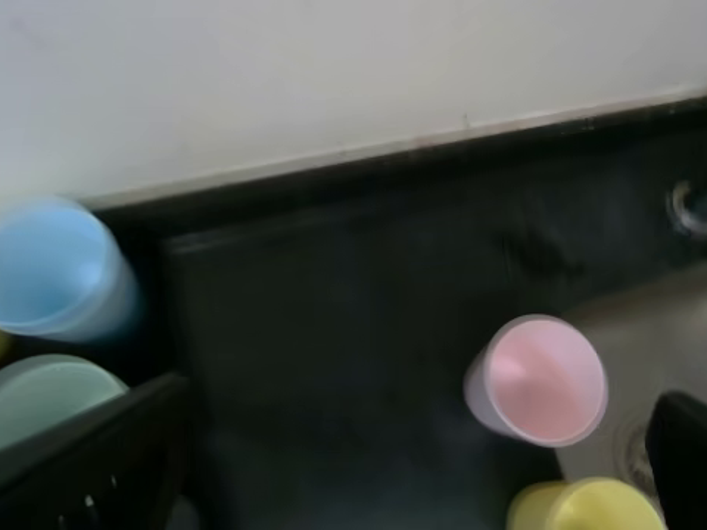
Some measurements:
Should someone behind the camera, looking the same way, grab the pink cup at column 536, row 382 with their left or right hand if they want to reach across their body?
Left

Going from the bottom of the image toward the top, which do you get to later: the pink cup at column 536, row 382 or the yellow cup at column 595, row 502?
The pink cup

